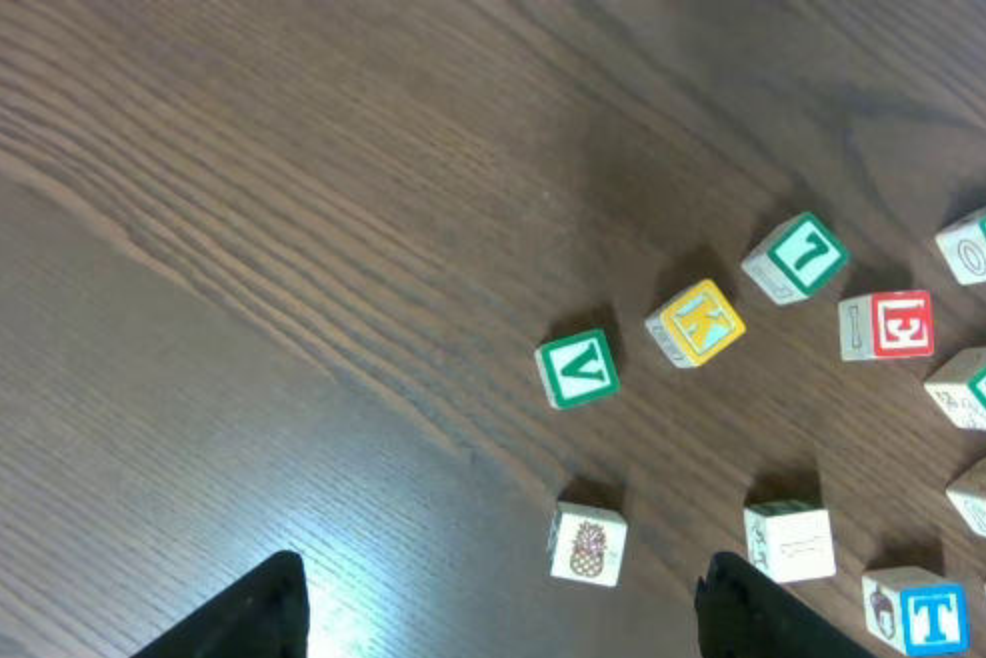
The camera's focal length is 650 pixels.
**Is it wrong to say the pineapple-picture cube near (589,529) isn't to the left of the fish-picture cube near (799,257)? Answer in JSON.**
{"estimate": "yes"}

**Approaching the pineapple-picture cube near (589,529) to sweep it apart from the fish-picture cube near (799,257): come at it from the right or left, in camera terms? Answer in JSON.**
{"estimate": "right"}

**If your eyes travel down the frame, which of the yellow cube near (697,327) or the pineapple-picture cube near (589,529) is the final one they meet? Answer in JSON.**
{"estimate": "the pineapple-picture cube"}

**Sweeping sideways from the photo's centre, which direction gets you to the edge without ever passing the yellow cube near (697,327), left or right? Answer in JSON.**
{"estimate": "left"}

